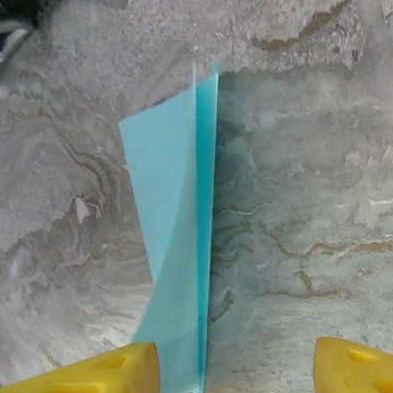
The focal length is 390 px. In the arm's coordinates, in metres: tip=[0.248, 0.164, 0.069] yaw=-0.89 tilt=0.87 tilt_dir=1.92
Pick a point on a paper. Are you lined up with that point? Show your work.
Paper: at (173, 241)
Spot straight below the gripper: (359, 295)
Error right in the picture ~ -0.094 m
Error up in the picture ~ 0.003 m
Picture right, in the arm's axes = (cos(yaw), sin(yaw)) = (cos(-0.89), sin(-0.89)) = (0.629, -0.777)
Picture up, in the arm's axes = (-sin(yaw), cos(yaw)) = (0.777, 0.629)
Move = error right * picture right + error up * picture up = -0.094 * (0.629, -0.777) + 0.003 * (0.777, 0.629) = (-0.057, 0.075) m
Target = tip + move = (0.248, 0.164) + (-0.057, 0.075) = (0.191, 0.239) m
Length of the move = sqrt((-0.057)**2 + 0.075**2) = 0.094 m
Lined up (within 0.02 m)? 0.094 >= 0.02, so no
